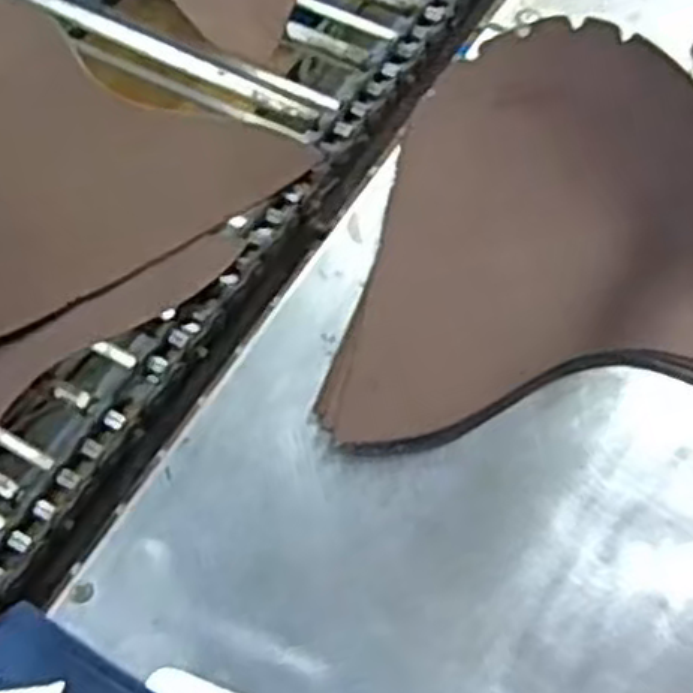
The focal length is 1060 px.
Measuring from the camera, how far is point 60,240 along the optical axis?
614mm

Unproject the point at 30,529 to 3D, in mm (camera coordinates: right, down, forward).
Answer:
(-155, 91, 531)

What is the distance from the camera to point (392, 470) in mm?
514

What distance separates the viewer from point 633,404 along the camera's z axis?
51.9 centimetres

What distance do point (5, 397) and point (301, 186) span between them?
0.207m

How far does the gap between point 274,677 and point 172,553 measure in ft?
0.262

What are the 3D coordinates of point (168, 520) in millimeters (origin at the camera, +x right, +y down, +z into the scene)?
(-85, 83, 511)

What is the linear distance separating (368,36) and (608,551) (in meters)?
0.375

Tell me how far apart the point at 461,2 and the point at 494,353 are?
0.932 feet

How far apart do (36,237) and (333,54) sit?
22.0 cm

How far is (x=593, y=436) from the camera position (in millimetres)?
515

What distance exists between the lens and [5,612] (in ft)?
1.625

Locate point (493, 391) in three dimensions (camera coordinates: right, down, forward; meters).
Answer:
(0.074, 0.023, 0.529)

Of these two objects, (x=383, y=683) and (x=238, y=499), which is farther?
(x=238, y=499)

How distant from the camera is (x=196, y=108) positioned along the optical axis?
663 mm

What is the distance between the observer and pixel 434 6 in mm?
702

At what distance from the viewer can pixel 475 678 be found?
45.5 cm

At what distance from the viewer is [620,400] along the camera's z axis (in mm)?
522

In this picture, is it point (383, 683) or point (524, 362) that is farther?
point (524, 362)

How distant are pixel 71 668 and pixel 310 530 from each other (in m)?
0.121
